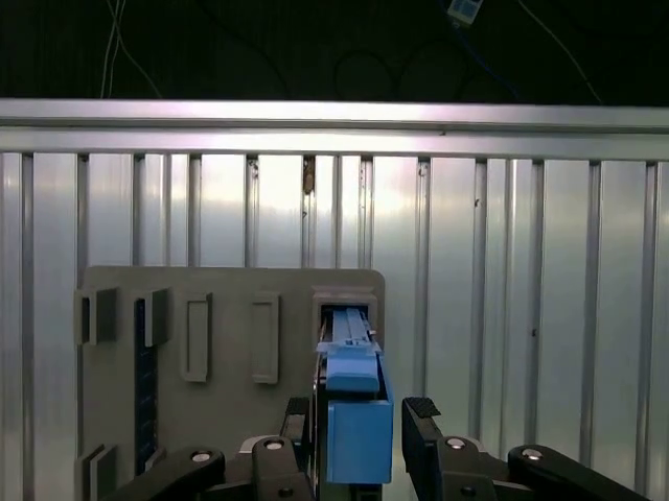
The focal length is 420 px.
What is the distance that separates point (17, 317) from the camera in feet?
0.962

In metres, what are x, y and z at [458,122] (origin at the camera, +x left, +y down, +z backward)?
(-0.087, -0.092, -0.286)

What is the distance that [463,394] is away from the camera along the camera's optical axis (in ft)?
0.959

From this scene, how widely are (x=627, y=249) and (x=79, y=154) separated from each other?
15.50 inches

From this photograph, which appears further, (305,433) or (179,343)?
(179,343)

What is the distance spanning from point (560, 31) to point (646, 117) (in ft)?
3.440

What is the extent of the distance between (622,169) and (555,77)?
101.0cm

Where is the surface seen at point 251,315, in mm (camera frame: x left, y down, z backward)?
(54, 41, -280)

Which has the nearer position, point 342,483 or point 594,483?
point 594,483

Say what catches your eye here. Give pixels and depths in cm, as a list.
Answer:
- fixture [230, 304]: 28.1 cm

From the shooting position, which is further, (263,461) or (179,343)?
(179,343)

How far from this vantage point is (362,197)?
0.960 feet

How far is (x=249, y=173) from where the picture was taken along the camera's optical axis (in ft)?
0.962

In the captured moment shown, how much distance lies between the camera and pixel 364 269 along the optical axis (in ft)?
0.929

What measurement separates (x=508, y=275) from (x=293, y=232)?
0.508 feet

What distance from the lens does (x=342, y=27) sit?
3.632 ft

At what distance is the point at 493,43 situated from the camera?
3.633ft

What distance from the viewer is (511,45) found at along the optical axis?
1.108 metres
